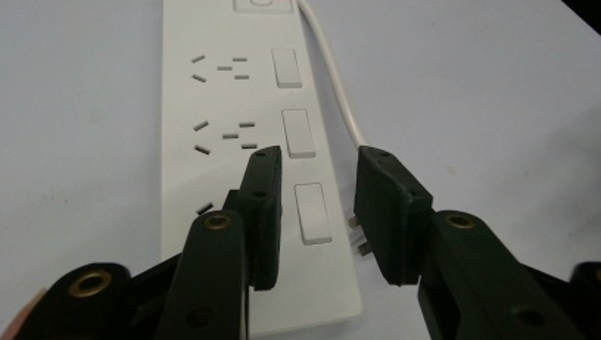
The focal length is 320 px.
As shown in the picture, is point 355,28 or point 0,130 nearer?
point 0,130

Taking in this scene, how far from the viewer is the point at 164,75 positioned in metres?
0.172

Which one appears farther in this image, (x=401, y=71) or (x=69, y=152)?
(x=401, y=71)

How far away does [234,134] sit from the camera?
0.164 metres

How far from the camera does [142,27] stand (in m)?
0.212

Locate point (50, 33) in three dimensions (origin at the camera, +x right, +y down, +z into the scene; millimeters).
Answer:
(-158, -87, 197)

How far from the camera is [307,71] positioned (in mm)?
189

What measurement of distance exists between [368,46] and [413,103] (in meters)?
0.055

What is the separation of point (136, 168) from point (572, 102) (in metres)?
0.325

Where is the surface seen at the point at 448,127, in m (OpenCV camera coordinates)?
(0.102, -0.030, 0.221)

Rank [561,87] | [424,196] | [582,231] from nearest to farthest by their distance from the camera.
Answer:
1. [424,196]
2. [582,231]
3. [561,87]

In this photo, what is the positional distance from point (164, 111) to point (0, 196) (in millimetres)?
90

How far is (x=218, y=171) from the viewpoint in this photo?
15.5cm

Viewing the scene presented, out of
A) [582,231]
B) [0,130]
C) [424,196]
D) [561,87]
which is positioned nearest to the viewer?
[424,196]

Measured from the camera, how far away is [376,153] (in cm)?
10.1

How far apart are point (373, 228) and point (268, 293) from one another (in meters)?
0.060

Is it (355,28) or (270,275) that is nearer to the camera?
(270,275)

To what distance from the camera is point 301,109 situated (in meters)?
0.176

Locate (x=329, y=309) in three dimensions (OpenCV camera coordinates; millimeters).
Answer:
(12, 59, 135)

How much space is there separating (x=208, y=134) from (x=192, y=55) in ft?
0.174

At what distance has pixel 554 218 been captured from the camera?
0.682ft

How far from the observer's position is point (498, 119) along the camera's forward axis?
0.234 metres

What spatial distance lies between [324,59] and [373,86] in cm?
4.1
